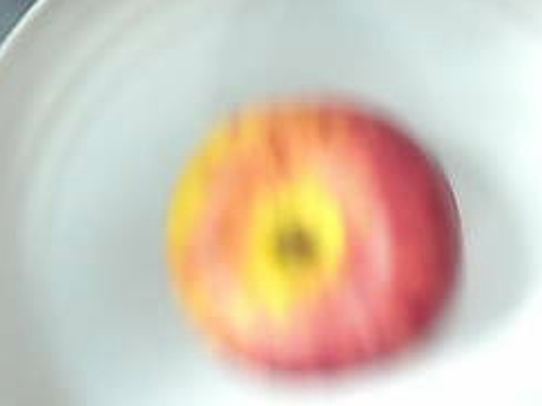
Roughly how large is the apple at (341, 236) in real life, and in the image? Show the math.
Real size ≈ 6.6 cm
Opposite edges: (168, 236), (458, 236)
Size in the image = 458 - 168 = 290 px
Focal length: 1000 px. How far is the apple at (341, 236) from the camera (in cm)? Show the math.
Depth = focal length * real size / size in the image = 1000 * 6.6 / 290 = 22.8 cm
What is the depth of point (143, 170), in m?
0.287
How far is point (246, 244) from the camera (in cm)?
22.3
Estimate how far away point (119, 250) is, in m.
0.284
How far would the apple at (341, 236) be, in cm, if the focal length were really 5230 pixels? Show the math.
Depth = focal length * real size / size in the image = 5230 * 6.6 / 290 = 119.0 cm
